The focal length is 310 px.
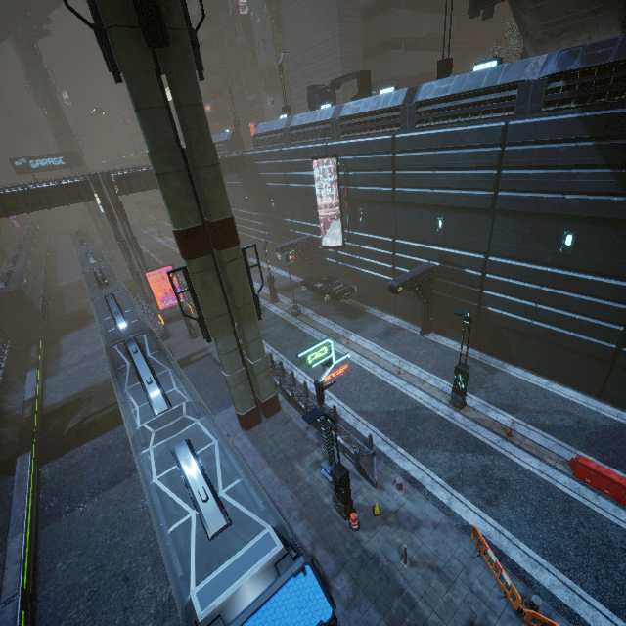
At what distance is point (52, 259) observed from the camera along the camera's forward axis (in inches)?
2275

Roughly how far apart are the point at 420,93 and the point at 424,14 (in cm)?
2365

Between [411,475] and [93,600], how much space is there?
12.6m

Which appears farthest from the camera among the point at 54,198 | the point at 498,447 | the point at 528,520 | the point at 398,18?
the point at 398,18

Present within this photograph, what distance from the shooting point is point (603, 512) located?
10.8 metres

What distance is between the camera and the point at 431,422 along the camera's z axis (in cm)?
1488

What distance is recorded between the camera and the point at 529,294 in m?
15.2

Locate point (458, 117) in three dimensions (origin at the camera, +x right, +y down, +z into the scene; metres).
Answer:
(7.08, -9.52, 15.27)

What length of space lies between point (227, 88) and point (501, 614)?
62.7 m

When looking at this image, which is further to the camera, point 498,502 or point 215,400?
point 215,400

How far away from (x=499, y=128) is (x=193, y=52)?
12.4 m

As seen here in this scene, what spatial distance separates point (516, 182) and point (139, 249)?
29372 millimetres

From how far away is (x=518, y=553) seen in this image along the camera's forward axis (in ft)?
33.1

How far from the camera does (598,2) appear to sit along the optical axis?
47.9 feet

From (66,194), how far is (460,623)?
3341cm

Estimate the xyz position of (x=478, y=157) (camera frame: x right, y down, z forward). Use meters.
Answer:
(7.76, -7.26, 14.66)

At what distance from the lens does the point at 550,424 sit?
14.0m

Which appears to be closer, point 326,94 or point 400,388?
point 400,388

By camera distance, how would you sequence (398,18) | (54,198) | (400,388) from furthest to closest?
1. (398,18)
2. (54,198)
3. (400,388)

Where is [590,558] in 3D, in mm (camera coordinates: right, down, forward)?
(8638, 7632, 9750)

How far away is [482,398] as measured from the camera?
15.7 m

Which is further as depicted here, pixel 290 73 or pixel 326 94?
pixel 290 73

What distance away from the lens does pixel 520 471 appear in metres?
12.3
